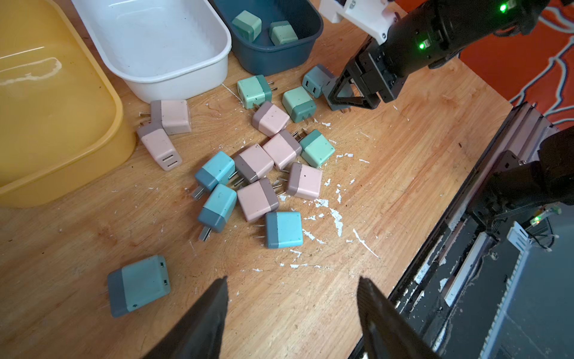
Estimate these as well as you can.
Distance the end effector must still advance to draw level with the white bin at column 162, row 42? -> 33.7 centimeters
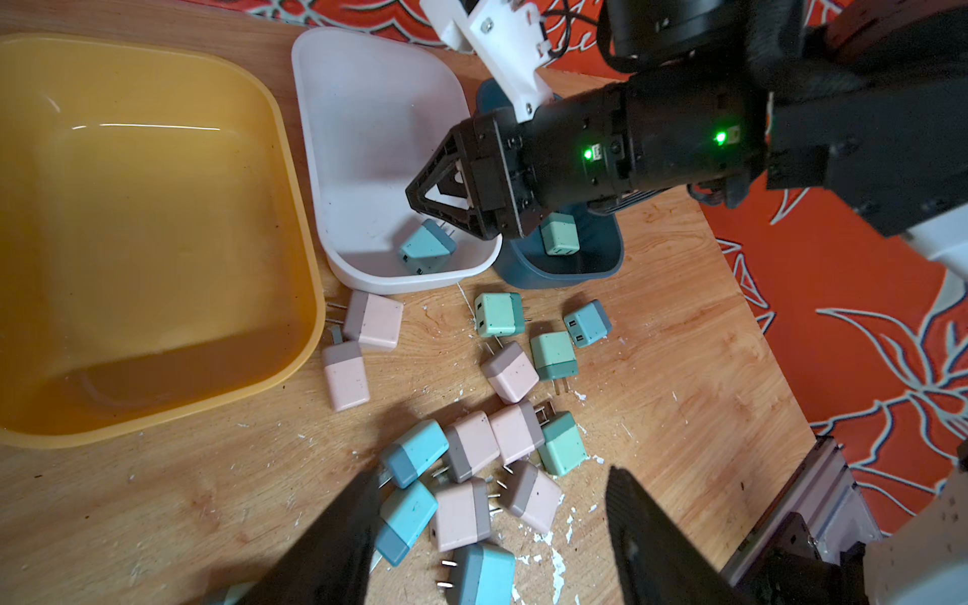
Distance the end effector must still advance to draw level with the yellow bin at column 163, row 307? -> 15.4 centimeters
